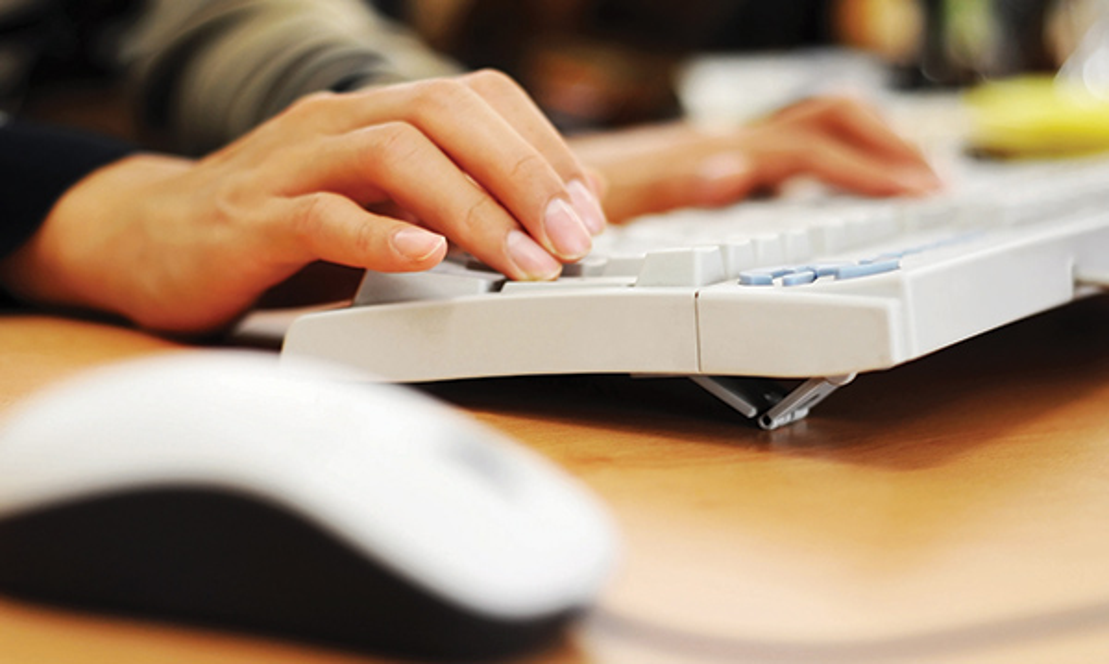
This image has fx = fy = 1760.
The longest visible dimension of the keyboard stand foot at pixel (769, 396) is 0.040 m.
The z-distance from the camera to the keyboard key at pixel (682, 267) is 0.444 m.
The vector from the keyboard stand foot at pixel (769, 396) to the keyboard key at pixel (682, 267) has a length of 0.042 m.
